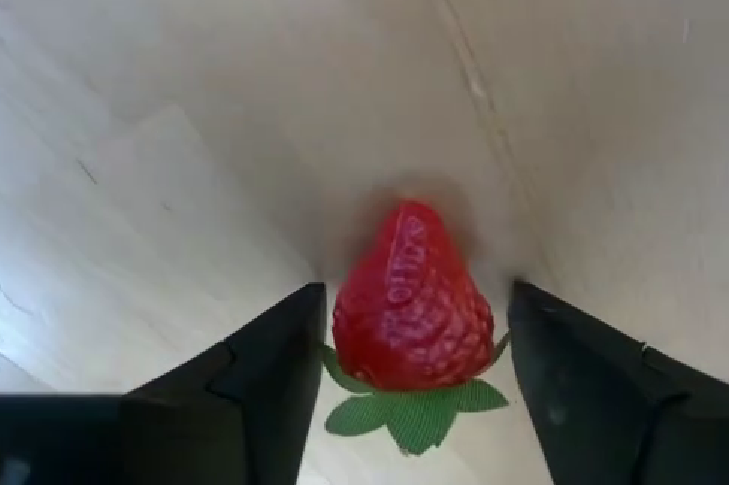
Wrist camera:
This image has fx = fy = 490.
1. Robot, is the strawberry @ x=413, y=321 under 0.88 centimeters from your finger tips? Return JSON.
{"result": false}
